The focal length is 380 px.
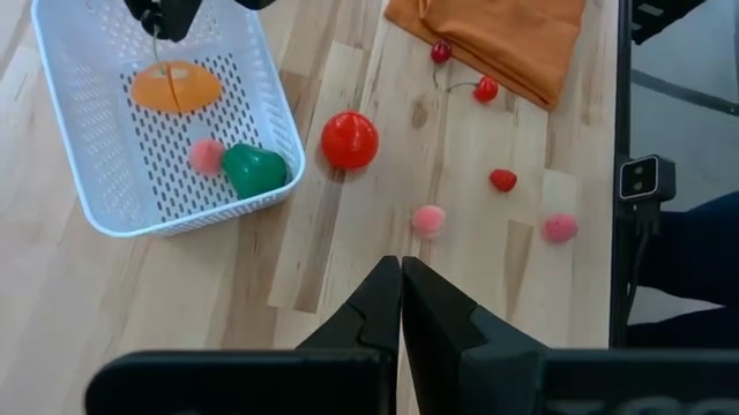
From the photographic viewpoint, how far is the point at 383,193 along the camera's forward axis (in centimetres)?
37.9

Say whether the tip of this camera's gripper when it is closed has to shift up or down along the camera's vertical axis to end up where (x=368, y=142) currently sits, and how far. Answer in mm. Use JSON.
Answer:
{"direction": "up", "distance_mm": 82}

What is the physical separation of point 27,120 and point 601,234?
0.582 meters

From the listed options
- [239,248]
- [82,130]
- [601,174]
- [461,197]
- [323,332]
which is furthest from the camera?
[601,174]

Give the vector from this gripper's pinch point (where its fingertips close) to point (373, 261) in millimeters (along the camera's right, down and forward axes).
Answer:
(-9, 30, 254)

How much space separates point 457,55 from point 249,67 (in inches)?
9.14

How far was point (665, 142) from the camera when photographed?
1562 millimetres

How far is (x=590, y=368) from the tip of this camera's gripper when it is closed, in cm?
7.5

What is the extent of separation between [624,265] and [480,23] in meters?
0.326

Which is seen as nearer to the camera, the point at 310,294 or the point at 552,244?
the point at 310,294

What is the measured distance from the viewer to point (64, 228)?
0.310m

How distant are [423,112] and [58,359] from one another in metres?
0.395

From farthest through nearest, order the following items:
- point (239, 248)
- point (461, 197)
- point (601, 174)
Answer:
point (601, 174)
point (461, 197)
point (239, 248)

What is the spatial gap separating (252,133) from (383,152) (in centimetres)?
13.1

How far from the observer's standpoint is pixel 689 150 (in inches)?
62.40

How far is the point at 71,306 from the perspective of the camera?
0.301 meters

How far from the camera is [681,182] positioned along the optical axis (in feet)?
5.050

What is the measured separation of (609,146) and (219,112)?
1.469 feet

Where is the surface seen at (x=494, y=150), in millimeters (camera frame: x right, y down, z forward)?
(137, -68, 418)

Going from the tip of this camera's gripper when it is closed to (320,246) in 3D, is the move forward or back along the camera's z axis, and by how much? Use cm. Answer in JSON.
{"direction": "forward", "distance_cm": 24.5}

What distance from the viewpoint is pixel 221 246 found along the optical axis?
335mm

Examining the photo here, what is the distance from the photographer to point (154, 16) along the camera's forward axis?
0.774ft

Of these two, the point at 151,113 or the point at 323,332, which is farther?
the point at 151,113

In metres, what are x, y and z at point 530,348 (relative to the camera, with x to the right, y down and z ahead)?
(0.024, 0.021, 0.056)

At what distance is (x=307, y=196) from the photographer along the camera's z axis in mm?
361

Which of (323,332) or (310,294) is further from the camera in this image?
(310,294)

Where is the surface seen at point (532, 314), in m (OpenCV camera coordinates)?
(0.169, 0.108, 0.391)
